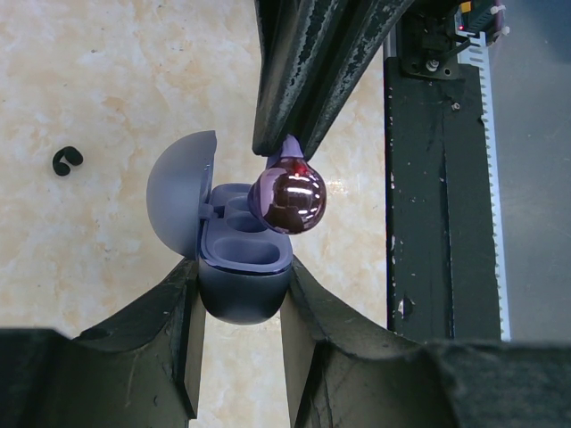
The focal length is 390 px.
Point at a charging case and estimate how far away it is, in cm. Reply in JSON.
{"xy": [243, 302], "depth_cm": 10.6}
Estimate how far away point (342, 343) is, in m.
0.07
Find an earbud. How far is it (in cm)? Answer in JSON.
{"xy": [288, 199], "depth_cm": 9.1}
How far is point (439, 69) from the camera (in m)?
0.43
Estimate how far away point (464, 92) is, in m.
0.43
